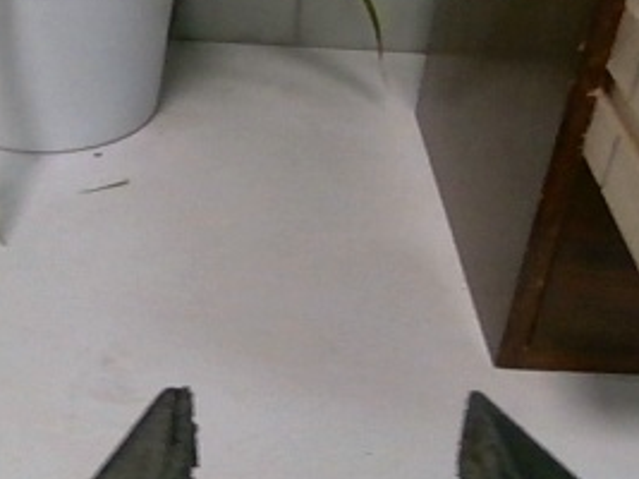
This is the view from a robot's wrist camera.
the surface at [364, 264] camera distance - 50cm
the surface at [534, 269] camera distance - 41cm
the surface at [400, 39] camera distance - 69cm
